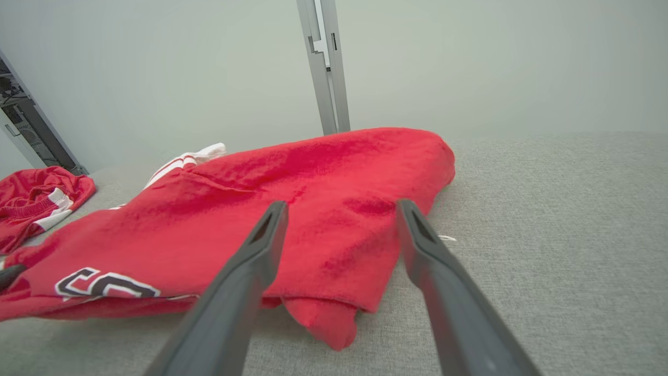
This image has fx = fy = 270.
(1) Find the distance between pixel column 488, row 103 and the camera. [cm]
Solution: Roughly 62.0 cm.
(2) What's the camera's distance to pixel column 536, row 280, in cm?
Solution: Roughly 18.7 cm.
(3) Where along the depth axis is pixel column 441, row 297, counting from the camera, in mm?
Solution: Roughly 70 mm.
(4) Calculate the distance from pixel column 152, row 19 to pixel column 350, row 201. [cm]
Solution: Roughly 77.4 cm.
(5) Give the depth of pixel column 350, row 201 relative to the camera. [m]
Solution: Roughly 0.184 m.
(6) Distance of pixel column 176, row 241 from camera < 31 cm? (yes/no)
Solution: Yes.
